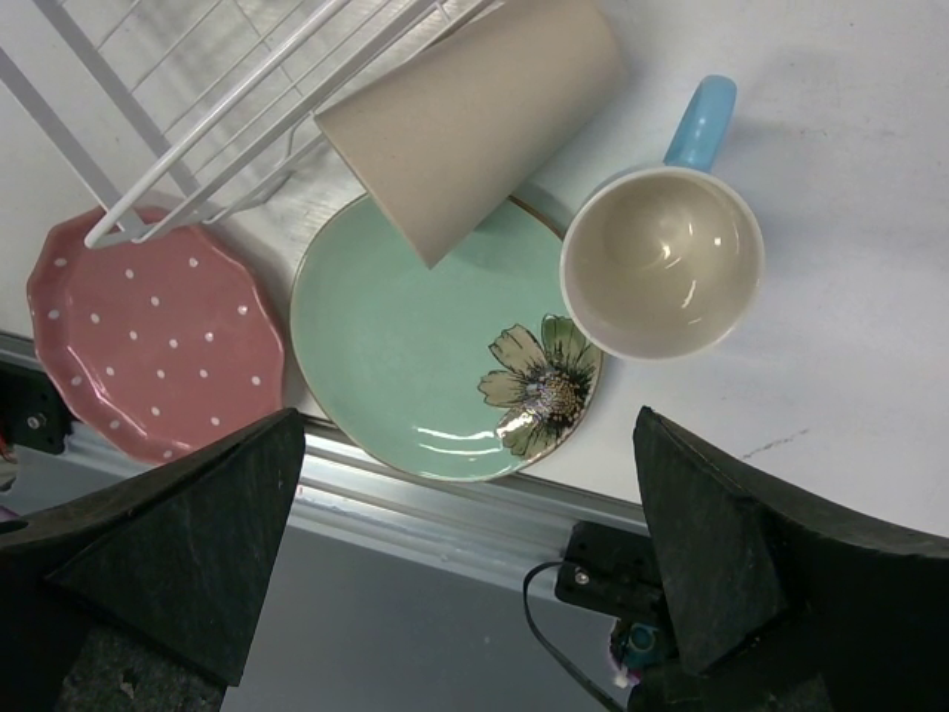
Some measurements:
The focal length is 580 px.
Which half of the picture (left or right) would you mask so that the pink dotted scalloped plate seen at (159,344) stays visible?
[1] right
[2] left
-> [1] right
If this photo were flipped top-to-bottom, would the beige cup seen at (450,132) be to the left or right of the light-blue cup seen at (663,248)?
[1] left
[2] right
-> [1] left
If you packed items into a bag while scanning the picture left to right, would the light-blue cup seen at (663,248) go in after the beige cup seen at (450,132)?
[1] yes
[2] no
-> [1] yes
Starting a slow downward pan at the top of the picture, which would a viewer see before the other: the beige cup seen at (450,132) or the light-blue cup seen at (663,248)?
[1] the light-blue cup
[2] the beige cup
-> [2] the beige cup
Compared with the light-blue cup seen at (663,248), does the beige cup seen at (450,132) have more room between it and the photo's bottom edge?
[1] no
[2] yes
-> [2] yes
